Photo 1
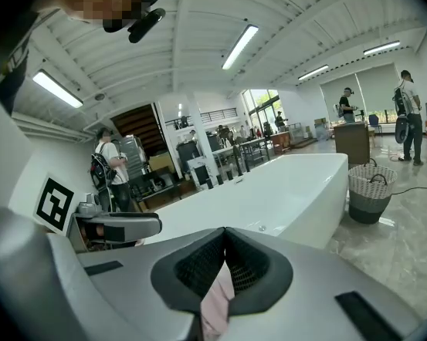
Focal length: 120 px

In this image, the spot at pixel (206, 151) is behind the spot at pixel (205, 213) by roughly 228.7 centimeters.
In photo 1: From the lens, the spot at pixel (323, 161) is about 78.0 centimeters away.
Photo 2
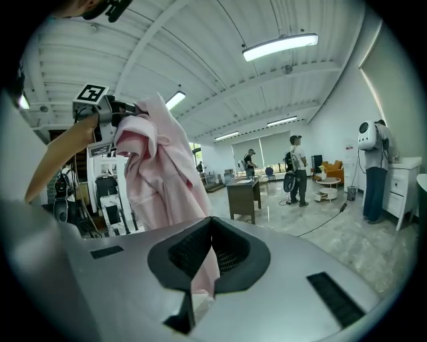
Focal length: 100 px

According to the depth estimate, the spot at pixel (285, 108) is 284.0 centimeters from the camera.
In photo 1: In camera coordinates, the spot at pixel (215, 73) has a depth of 268.4 centimeters.
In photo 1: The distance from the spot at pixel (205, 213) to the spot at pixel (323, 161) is 113.4 centimeters.
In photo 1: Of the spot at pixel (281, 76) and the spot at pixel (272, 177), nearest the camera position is the spot at pixel (272, 177).
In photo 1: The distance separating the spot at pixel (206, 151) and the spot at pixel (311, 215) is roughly 296.7 centimeters.
